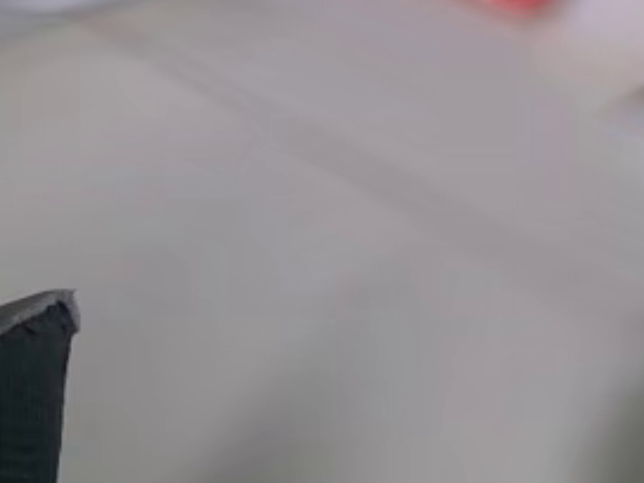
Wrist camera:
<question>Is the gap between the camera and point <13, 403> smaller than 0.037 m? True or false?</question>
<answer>false</answer>
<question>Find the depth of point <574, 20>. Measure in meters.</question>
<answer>0.477</answer>
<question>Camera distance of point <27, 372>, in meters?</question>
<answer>0.089</answer>
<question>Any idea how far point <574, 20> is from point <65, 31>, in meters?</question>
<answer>0.281</answer>
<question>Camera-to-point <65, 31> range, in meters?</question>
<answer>0.302</answer>
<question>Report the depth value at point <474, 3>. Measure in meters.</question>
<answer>0.466</answer>
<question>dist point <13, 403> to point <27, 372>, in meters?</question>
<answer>0.006</answer>
